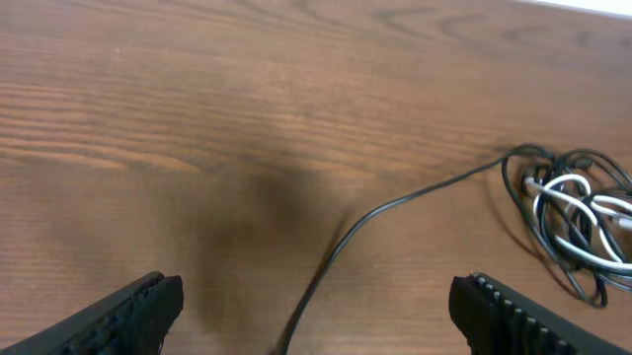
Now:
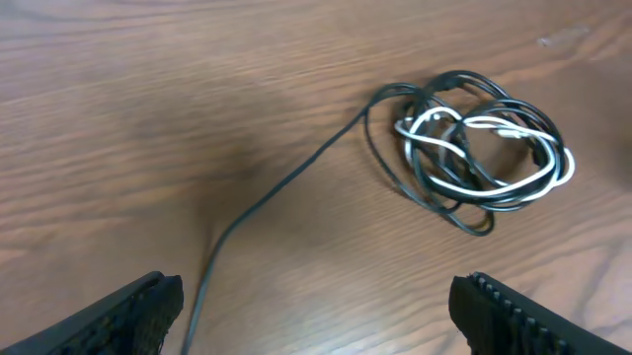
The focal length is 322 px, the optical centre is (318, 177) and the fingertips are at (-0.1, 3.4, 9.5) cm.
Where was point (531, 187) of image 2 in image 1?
out of view
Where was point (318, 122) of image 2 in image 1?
[453, 156]
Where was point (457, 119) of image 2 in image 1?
[587, 194]
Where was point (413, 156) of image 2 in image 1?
[540, 211]
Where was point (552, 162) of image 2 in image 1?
out of view
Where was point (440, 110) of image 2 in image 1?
[577, 179]
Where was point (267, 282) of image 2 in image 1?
[385, 272]
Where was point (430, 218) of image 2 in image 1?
[541, 273]
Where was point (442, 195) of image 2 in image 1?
[563, 254]
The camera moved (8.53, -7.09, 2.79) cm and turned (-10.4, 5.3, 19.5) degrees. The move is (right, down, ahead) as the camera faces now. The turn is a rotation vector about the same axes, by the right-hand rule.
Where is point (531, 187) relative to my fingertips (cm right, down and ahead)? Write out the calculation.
Same point in image 1: out of view, so can't triangulate
Estimated depth ≈ 25.4 cm
Right of the camera ≈ 17.0 cm
Down from the camera ≈ 0.8 cm
From the fingertips = (right, down, depth) − fingertips = (17.0, 0.8, 25.4) − (-0.1, 3.4, 9.5) = (17.1, -2.6, 15.9) cm
If I closed now, would that point be between the fingertips? no
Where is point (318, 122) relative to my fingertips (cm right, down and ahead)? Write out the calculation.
Same point in image 1: (453, 156)
Lens distortion: small
With the camera's turn undone = (453, 156) rotated by (10.4, -5.3, -19.5) degrees = (400, 59)
Parallax in x = 400 − 318 = 82 px
Pixels from centre = 400 − 318 = 82 px
Depth = (focal length × move right − pixels from centre × move ahead) ÷ parallax = (322 × 8.53 − 82 × 2.79) ÷ 82 = (2746.66 − 228.78) ÷ 82 = 2517.88 ÷ 82 = 30.7 cm
Right of the camera = (x − centre x) × depth ÷ focal length = (318 − 318) × 30.7 ÷ 322 = 0.0 cm
Down from the camera = (y − centre y) × depth ÷ focal length = (122 − 177) × 30.7 ÷ 322 = -5.2 cm
From the fingertips = (right, down, depth) − fingertips = (0.0, -5.2, 30.7) − (-0.1, 3.4, 9.5) = (0.1, -8.6, 21.2) cm
If I closed now, would that point be between the fingertips? no
